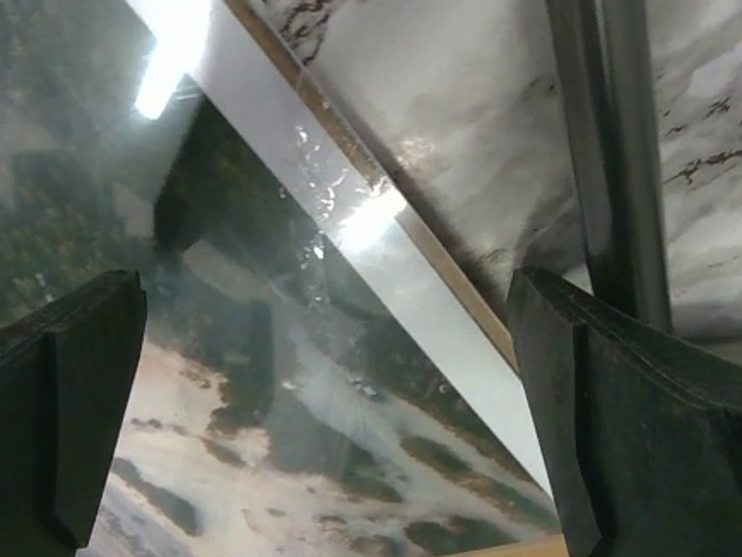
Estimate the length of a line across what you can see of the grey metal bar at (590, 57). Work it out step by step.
Real size ≈ 1.4 cm
Endpoints: (557, 62), (648, 49)
Size in pixels = sqrt((648 - 557)^2 + (62 - 49)^2) = 92 px
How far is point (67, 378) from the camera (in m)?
0.108
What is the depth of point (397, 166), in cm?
13.7
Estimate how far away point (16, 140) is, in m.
0.147
